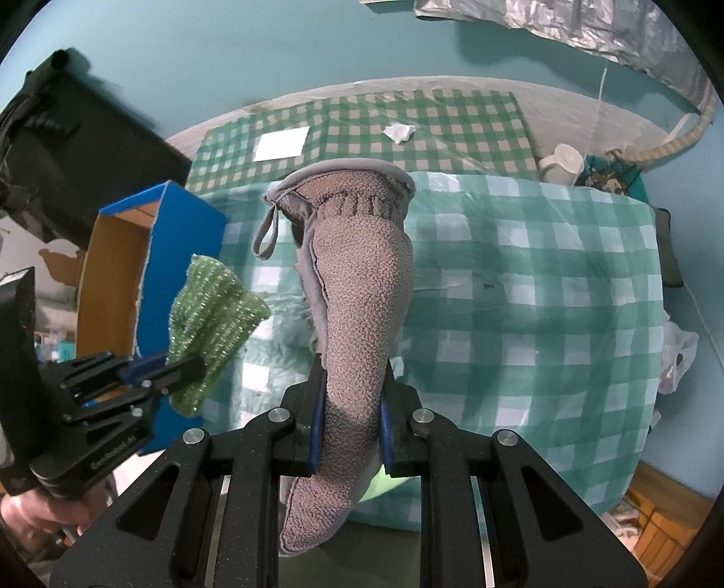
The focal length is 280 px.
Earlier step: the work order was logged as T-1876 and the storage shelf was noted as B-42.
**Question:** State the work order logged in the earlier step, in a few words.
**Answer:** Work order T-1876

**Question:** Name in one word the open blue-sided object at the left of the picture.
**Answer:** Box

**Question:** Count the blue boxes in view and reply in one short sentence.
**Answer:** There is one blue box.

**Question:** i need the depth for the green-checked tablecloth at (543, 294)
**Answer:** 22.8 centimetres.

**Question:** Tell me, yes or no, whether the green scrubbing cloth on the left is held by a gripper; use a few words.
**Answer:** Yes, it is.

